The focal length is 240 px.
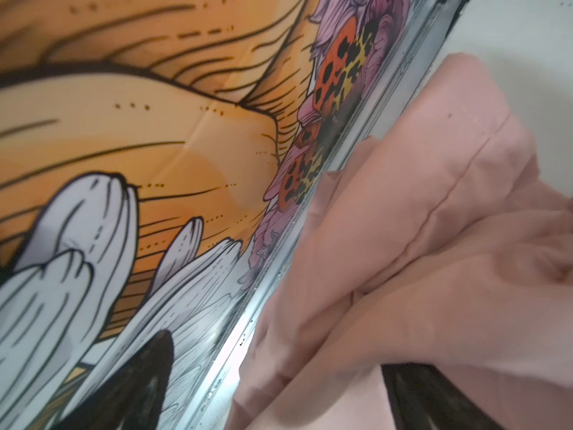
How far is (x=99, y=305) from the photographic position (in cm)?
9.1

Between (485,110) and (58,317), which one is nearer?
(58,317)

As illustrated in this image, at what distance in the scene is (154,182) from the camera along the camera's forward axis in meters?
0.084

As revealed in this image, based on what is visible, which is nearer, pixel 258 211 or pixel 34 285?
pixel 34 285

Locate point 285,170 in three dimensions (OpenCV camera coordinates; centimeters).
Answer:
(-0.1, -3.0, 17.0)

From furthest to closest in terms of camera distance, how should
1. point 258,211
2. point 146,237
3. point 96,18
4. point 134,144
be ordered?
point 258,211 → point 146,237 → point 134,144 → point 96,18

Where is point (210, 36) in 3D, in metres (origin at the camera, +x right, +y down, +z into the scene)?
(-0.024, -0.052, 0.073)

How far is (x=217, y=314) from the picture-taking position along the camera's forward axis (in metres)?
0.203

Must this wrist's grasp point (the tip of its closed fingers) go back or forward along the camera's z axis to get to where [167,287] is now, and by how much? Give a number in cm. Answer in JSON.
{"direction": "forward", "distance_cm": 2.8}

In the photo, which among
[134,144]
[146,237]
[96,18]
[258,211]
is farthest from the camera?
[258,211]

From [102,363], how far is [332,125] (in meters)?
0.204

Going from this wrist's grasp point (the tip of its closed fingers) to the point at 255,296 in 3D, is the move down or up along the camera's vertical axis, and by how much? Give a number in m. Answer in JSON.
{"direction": "down", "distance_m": 0.029}

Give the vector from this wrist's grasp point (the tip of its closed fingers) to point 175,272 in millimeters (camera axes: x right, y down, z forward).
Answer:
(-52, -21, 26)

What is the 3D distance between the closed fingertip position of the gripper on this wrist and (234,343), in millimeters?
182

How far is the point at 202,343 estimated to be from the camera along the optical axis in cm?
20.8

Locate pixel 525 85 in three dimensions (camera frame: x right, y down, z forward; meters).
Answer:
(0.168, -0.085, 0.172)

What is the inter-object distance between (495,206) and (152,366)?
6.48 inches

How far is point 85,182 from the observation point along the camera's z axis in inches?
2.55

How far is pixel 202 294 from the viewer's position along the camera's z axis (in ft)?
0.532

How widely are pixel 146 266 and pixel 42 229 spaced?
4.4cm

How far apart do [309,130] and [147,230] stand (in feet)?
0.398

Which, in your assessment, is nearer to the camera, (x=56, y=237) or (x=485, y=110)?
(x=56, y=237)

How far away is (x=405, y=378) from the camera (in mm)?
80

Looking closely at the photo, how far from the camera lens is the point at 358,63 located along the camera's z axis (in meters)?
0.185

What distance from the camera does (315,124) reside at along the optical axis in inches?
6.85

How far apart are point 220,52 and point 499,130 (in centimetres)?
12.0

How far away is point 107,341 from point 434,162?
0.527 feet
